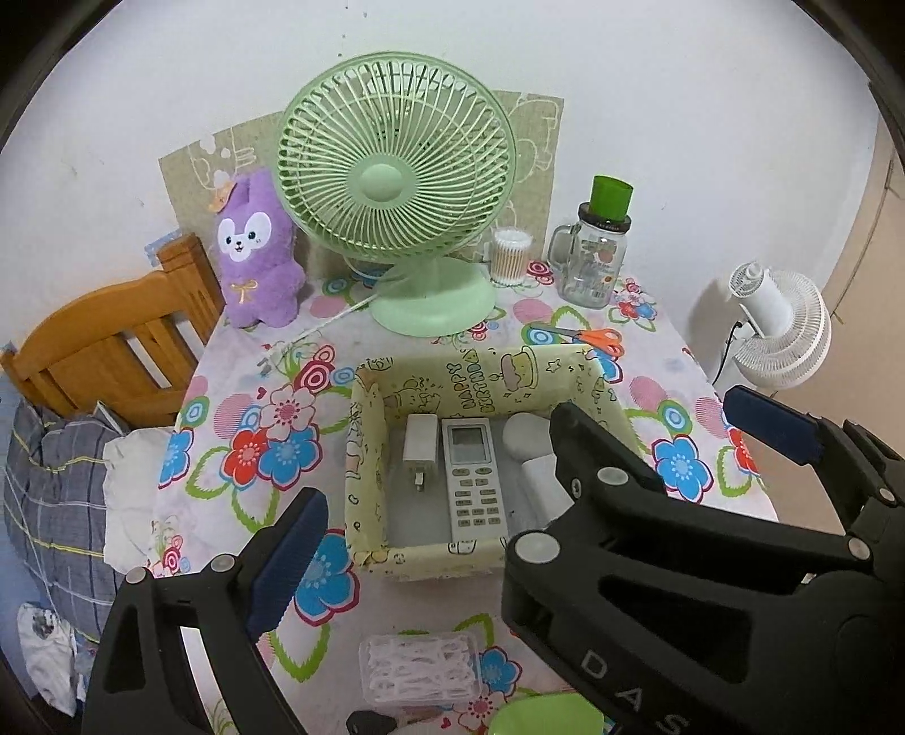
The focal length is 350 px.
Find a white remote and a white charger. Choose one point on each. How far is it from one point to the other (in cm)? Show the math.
White remote: pixel (473, 475), depth: about 28.0 cm
White charger: pixel (422, 427), depth: about 28.8 cm
Gap in the image plane: about 5.7 cm
Depth gap = 28.8 - 28.0 = 0.8 cm
Distance = sqrt(gap in the image plane^2 + depth gap^2) = sqrt(5.7^2 + 0.8^2) = 5.8 cm
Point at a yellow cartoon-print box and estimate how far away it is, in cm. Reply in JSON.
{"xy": [488, 384], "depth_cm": 29.4}
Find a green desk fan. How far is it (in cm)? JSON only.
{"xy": [397, 149], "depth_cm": 20.9}
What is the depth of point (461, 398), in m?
0.300
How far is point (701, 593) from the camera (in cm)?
3.9
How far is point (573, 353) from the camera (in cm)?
28.0
